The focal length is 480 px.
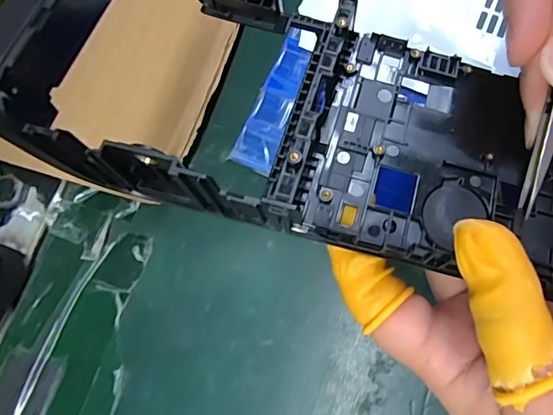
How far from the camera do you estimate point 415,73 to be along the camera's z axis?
0.16 metres

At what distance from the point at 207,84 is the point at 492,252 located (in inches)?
6.04

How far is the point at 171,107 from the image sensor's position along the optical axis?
22.6 cm

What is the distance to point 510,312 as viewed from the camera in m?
0.11

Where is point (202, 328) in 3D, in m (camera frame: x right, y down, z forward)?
(-0.028, 0.050, 0.229)

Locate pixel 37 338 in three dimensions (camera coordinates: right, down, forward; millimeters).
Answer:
(-97, 53, 248)

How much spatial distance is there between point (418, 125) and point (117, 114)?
0.455 feet

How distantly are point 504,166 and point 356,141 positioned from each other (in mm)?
51

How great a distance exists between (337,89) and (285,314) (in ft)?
0.35

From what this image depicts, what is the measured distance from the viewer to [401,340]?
14.3 cm

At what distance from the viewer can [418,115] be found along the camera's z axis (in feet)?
0.51

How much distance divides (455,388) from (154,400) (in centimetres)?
14.3

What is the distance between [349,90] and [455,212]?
2.13 inches

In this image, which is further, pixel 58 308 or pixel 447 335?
pixel 58 308

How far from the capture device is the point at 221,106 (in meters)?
0.23

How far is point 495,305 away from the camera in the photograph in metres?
0.11

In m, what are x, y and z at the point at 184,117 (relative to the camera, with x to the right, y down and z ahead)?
(-0.039, -0.041, 0.225)

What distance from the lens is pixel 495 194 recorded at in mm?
147

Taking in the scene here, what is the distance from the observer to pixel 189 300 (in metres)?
0.23

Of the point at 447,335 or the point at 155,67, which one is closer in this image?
the point at 447,335

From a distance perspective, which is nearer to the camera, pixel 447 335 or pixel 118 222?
pixel 447 335
